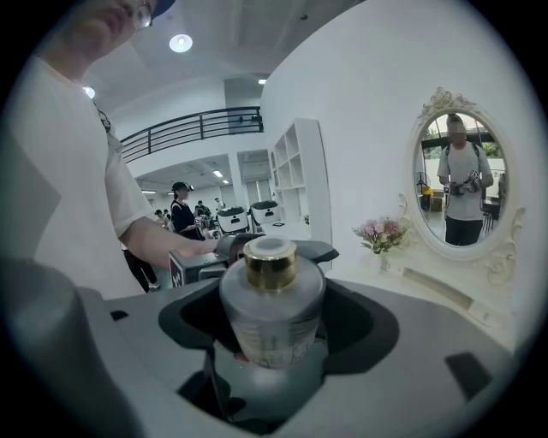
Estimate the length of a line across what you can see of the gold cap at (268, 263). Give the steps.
True size ≈ 2.6 cm
Edge pixels: (246, 263), (295, 263)
Apparent size = 295 − 246 = 49 px
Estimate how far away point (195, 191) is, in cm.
499.3
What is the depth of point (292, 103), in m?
1.33
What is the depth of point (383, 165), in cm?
57.9
